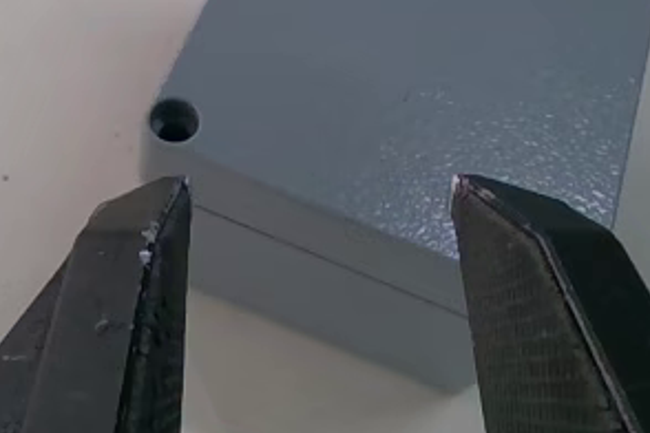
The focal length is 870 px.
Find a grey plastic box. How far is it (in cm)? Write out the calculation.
Location: (456, 25)
Edges: (196, 21), (618, 193)
Size in the image = √((618 − 196)² + (193 − 21)²) = 456 px
Actual size ≈ 6.9 cm
Distance from the camera = focal length × actual size ÷ size in the image = 870 × 6.9 ÷ 456 = 13.2 cm
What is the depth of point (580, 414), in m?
0.065
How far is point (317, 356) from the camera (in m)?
0.156
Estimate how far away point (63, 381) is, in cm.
6.4
